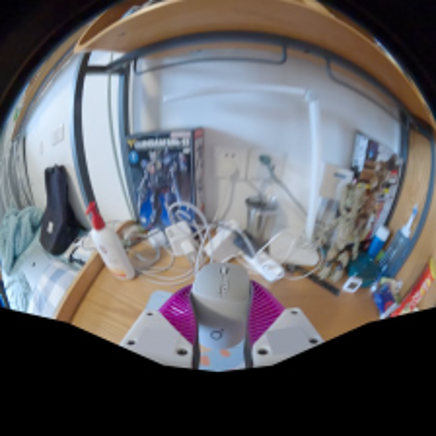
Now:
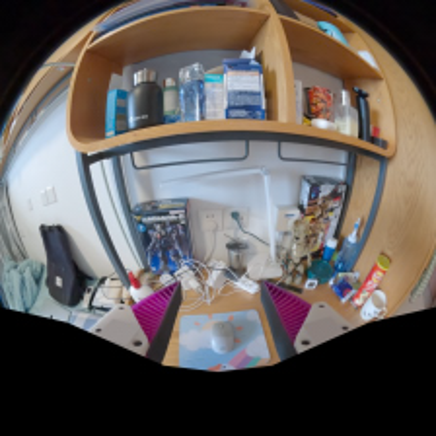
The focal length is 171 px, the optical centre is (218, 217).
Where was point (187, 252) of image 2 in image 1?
[189, 199]
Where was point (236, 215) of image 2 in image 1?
[267, 159]
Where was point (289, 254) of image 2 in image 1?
[330, 235]
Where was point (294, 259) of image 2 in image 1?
[338, 243]
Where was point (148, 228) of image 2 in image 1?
[141, 158]
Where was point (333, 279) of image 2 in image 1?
[376, 284]
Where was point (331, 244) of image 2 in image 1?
[382, 234]
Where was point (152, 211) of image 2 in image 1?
[150, 133]
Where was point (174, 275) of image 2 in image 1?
[165, 231]
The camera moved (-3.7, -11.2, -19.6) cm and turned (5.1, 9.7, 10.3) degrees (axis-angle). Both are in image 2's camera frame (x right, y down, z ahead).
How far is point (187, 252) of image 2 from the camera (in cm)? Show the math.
In image 1: (189, 199)
Lens distortion: small
With the camera's turn undone = (189, 199) rotated by (-5.1, -9.7, -10.3) degrees = (157, 222)
Shift in x = 157 - 187 = -30 px
Pixels from centre = 157 - 218 = -61 px
Depth = (focal length * move right - pixels from centre * move ahead) / shift = (171 * (-3.7) - (-61) * (-19.6)) / (-30) = (-632.7 - 1195.6) / (-30) = -1828.3 / (-30) = 60.9 cm
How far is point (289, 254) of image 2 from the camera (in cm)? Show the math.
In image 1: (330, 235)
Lens distortion: too large to triangulate
Depth by eye: about 60.8 cm
